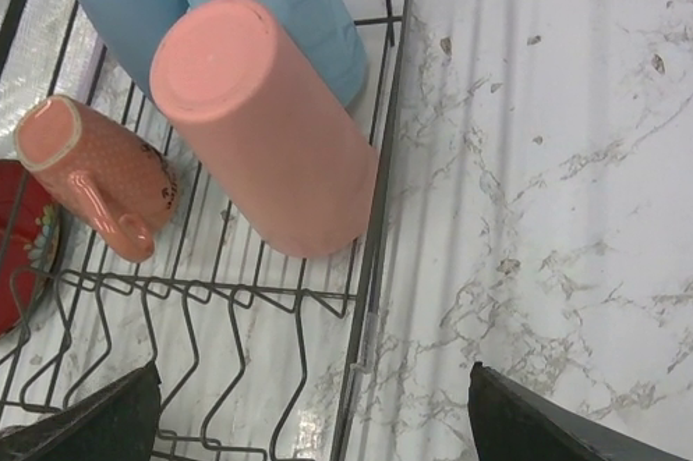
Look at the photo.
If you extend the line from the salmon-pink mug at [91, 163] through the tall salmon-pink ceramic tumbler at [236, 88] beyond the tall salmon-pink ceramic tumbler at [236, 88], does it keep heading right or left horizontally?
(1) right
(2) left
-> (1) right
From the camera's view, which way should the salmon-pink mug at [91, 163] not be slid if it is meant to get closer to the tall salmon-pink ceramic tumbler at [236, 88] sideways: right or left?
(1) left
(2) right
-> (1) left
